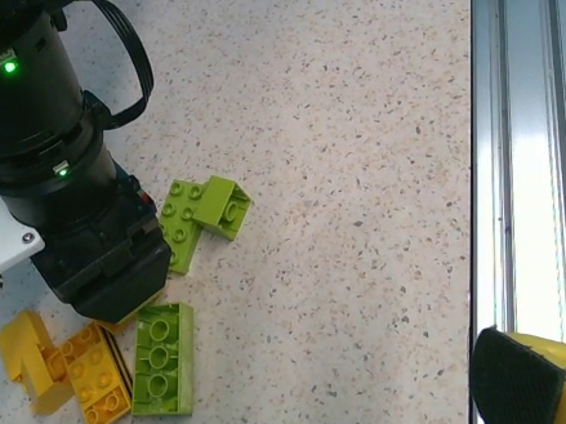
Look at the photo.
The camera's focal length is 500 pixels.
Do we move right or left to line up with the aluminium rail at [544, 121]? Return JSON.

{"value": "right"}

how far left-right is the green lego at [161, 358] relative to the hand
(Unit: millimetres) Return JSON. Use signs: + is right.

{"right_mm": -42}

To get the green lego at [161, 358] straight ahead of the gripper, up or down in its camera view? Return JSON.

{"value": "down"}

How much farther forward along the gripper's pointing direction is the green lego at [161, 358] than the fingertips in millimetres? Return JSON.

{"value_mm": 154}

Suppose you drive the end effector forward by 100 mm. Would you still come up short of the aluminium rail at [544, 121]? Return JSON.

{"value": true}

